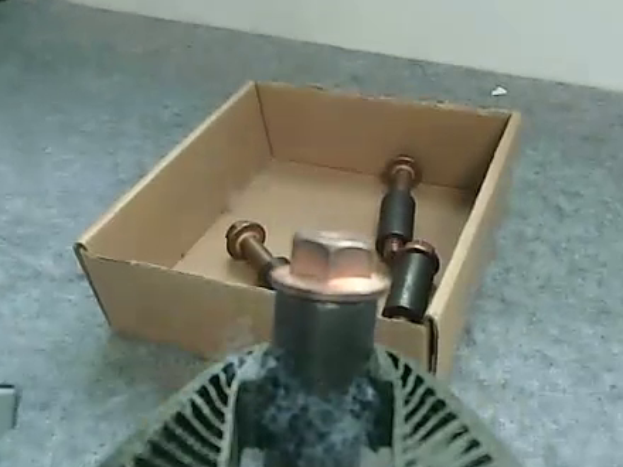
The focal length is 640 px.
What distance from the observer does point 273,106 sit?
0.370m

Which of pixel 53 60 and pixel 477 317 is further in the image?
pixel 53 60

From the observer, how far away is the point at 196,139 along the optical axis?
0.323 metres

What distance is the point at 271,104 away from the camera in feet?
1.213

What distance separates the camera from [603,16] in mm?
403

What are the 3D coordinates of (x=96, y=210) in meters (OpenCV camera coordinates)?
(-0.122, -0.013, 0.376)

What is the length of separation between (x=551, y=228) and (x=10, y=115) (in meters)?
0.390

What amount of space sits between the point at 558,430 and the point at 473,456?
0.516ft

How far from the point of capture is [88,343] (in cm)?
29.3

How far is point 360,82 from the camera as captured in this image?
1.542ft

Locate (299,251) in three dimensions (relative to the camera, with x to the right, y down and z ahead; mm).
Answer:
(-2, 3, 107)

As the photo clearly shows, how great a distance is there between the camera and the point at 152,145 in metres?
0.430

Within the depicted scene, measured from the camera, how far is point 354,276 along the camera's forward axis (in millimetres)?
107

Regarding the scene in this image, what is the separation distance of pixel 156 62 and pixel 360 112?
254 mm

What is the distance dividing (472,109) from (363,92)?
0.150 m

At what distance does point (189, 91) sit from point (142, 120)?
0.049 metres

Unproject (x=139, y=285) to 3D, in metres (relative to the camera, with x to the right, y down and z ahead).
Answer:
(-0.069, 0.021, 0.263)

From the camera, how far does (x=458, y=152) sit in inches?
13.23

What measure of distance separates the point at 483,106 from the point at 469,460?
0.366 metres

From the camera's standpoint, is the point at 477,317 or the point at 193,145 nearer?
the point at 477,317

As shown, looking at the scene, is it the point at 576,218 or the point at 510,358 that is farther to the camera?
the point at 576,218

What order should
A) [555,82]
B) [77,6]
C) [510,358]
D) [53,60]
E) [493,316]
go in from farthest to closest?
[77,6]
[53,60]
[555,82]
[493,316]
[510,358]

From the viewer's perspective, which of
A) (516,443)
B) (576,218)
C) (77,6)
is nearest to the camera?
(516,443)
